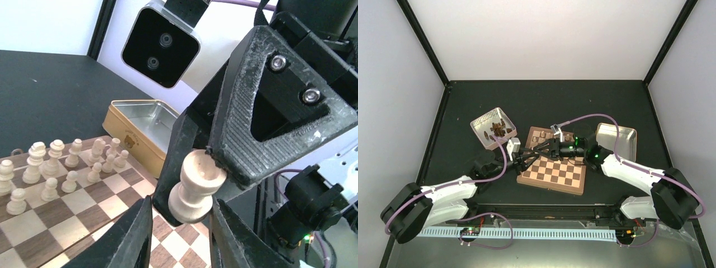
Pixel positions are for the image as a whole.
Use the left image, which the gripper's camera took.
depth at the cream pawn at [196, 192]:
6.5 cm.
the spot at [112, 220] behind the spot at [196, 157] (depth):
19.9 cm.
the spot at [231, 110] depth (from camera):
7.2 cm.
distance the cream pawn at [196, 192] to the spot at [196, 157]:
1.0 cm.
depth at the spot at [297, 240]:
39.6 cm.
